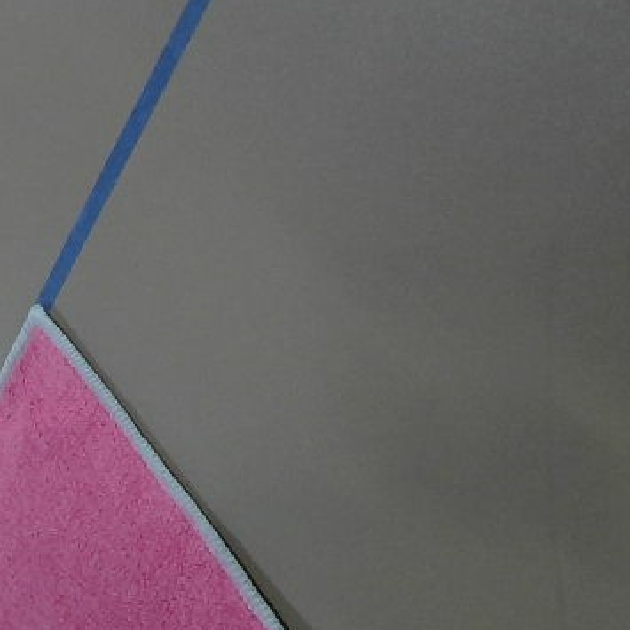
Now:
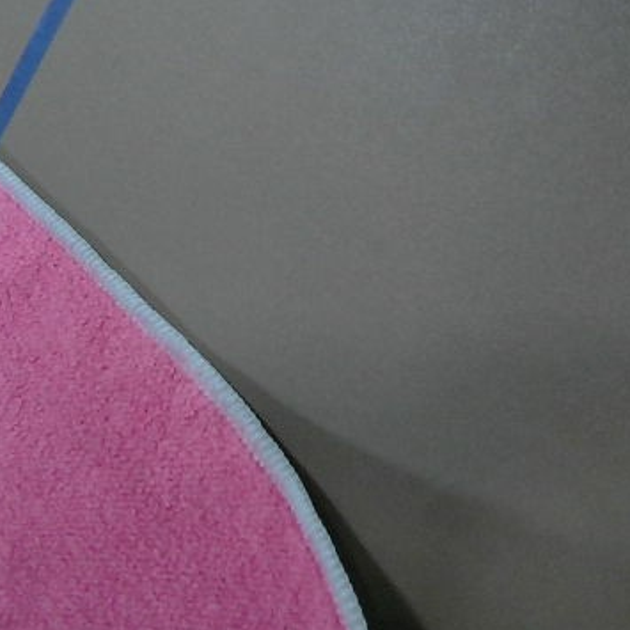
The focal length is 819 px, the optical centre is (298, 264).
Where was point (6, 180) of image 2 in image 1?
[64, 348]
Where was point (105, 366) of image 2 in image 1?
[140, 509]
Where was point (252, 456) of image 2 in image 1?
[247, 606]
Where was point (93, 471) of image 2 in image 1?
[132, 585]
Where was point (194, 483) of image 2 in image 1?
[201, 612]
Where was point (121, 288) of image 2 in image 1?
[150, 456]
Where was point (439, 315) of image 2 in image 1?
[366, 531]
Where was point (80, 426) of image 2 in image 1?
[123, 549]
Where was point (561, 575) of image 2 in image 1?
out of view
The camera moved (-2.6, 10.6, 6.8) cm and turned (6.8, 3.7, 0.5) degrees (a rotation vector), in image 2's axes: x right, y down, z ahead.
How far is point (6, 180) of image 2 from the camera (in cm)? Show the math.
Match in image 1: (64, 348)
Lens distortion: small
With the camera's turn undone = (64, 348) rotated by (-6.8, -3.7, -0.5) degrees = (1, 453)
Disparity in y = 453 − 180 = 273 px
Pixels from centre = 453 − 264 = 189 px
Depth = (focal length × move down − pixels from centre × move ahead) ÷ disparity = (819 × 10.6 − 189 × 6.8) ÷ 273 = (8681.4 − 1285.2) ÷ 273 = 7396.2 ÷ 273 = 27.1 cm
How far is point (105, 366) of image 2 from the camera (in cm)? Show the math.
Match in image 1: (140, 509)
Lens distortion: small
With the camera's turn undone = (140, 509) rotated by (-6.8, -3.7, -0.5) degrees = (79, 626)
Disparity in y = 626 − 366 = 260 px
Pixels from centre = 626 − 264 = 362 px
Depth = (focal length × move down − pixels from centre × move ahead) ÷ disparity = (819 × 10.6 − 362 × 6.8) ÷ 260 = (8681.4 − 2461.6) ÷ 260 = 6219.8 ÷ 260 = 23.9 cm
